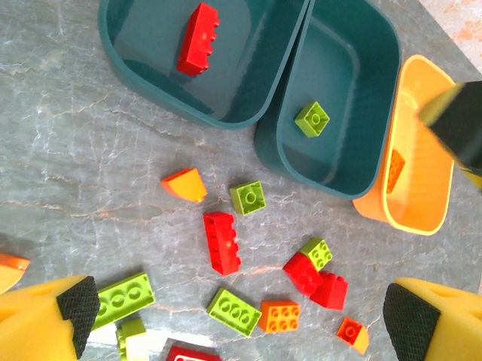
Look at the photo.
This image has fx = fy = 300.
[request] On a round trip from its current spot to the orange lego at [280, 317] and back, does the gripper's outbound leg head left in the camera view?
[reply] No.
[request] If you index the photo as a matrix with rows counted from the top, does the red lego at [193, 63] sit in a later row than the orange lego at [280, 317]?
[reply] No.
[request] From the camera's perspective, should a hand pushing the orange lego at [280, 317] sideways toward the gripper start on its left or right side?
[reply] Right.
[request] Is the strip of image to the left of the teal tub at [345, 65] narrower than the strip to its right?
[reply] No.
